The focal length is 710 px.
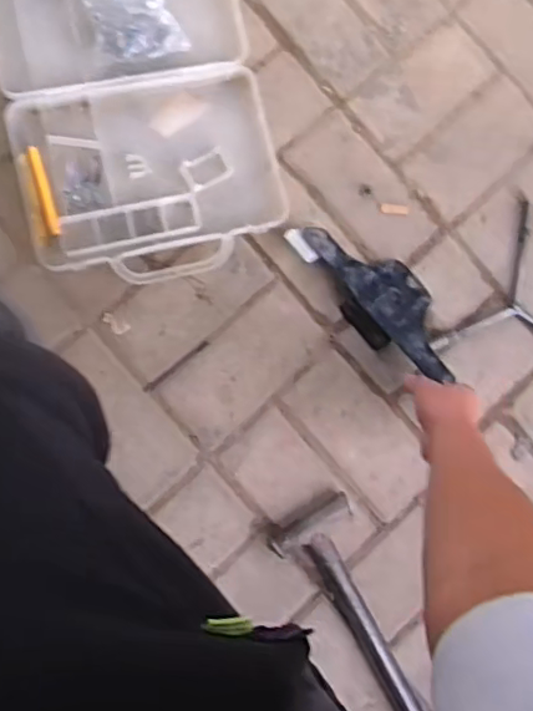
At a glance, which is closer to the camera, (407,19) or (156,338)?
(156,338)

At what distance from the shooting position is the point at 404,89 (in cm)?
86.0

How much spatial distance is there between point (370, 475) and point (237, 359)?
0.667ft

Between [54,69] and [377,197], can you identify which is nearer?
[54,69]

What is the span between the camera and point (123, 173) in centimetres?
77.5

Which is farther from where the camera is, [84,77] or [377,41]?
[377,41]

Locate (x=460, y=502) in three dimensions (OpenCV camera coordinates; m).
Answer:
(0.132, 0.100, 0.496)

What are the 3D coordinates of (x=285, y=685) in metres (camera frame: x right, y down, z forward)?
(0.010, 0.180, 0.397)

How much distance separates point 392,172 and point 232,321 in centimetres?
26.8

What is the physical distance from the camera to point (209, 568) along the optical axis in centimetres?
78.0

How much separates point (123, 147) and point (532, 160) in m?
0.496

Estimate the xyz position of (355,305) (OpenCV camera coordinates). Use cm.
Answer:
(10.1, -5.8, 81.4)

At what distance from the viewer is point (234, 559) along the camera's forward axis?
2.594 ft

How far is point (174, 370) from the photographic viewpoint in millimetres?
787

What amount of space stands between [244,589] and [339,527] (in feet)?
0.410

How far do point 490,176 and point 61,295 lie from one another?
534 millimetres

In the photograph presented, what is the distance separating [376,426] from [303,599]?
210 mm

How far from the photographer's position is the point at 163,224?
772mm

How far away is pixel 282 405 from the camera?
813 mm

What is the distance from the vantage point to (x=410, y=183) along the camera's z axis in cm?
86.0

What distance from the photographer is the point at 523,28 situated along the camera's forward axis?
2.921 ft
